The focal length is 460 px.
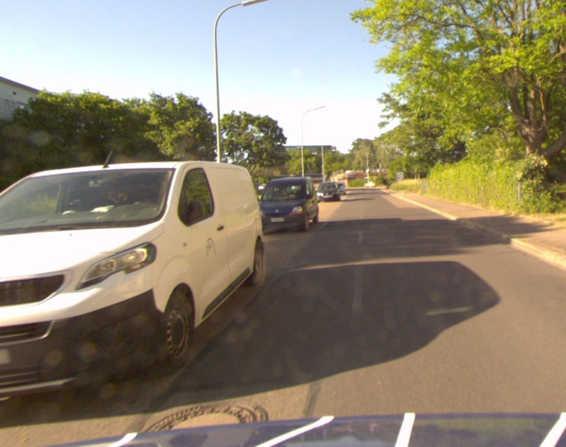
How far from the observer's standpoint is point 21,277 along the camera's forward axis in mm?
3910

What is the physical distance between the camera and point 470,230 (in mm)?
13969

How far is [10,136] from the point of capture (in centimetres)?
5040

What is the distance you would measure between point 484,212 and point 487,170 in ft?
6.04

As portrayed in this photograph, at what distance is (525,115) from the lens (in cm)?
1601

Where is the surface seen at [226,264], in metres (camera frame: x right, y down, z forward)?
(-0.57, 0.47, 5.93)

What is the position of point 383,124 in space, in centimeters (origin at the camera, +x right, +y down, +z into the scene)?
(907, -879, 4032)

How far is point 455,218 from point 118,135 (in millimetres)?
52654

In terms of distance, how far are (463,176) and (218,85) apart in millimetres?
13167

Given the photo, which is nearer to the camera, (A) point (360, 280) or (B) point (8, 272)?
(B) point (8, 272)

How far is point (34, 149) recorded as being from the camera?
165ft

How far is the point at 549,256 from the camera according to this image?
8203 millimetres

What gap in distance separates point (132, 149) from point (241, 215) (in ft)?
218

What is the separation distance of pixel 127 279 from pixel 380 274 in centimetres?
494

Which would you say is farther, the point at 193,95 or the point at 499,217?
the point at 193,95

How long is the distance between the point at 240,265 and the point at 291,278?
216cm

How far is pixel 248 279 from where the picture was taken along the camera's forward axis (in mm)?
6915

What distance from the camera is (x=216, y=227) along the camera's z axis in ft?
18.9

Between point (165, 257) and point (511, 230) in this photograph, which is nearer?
point (165, 257)

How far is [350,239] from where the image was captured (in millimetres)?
12927

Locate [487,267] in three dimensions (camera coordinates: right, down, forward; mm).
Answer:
(3816, 871, 8121)

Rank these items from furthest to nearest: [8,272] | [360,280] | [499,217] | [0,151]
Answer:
[0,151], [499,217], [360,280], [8,272]

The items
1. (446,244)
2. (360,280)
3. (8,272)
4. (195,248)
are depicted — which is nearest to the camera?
(8,272)
